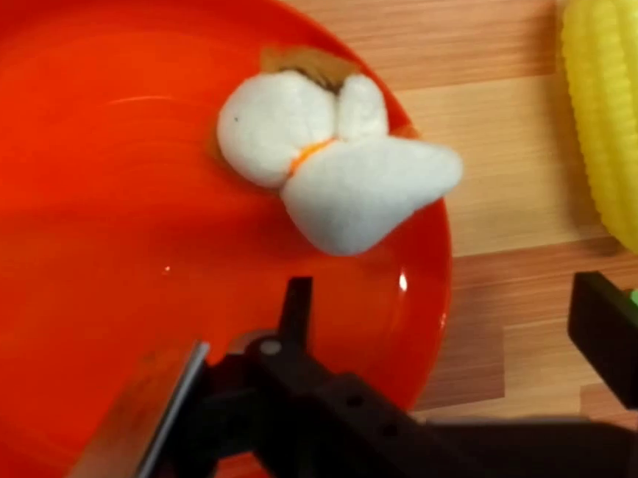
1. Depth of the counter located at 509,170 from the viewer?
18.8 cm.
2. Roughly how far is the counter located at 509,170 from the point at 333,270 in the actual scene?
7.2 cm.
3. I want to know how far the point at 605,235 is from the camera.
19.5 cm.
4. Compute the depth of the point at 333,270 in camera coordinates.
19.3 cm.
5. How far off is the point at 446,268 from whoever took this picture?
17.6 cm.
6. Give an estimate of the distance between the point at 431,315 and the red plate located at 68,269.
12.4 cm.
